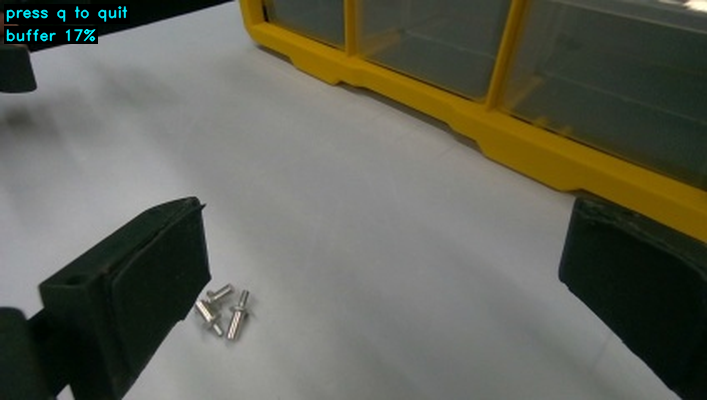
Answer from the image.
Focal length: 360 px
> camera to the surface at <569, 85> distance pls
7.2 inches.
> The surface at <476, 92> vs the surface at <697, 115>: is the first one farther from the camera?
Yes.
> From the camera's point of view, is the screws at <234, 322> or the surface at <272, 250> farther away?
The surface at <272, 250>.
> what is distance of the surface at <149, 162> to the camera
9.2 inches.
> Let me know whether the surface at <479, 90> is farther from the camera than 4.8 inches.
Yes.
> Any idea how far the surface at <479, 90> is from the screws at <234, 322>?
7.4 inches.
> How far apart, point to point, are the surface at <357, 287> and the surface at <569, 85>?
5.8 inches.
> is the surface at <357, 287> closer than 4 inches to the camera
No.
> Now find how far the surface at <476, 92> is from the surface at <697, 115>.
4.1 inches.
